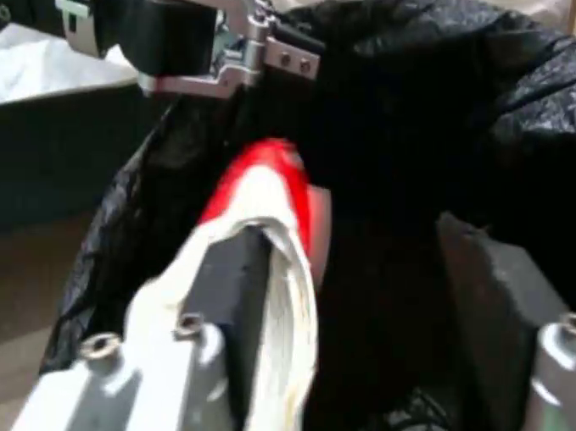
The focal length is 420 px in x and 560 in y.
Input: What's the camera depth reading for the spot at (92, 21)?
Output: ~0.194 metres
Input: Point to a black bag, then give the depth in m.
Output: (511, 91), 0.178 metres
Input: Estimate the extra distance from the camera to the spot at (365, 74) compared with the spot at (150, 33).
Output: ~0.035 metres
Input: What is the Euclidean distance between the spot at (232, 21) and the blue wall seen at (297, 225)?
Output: no blue wall in view
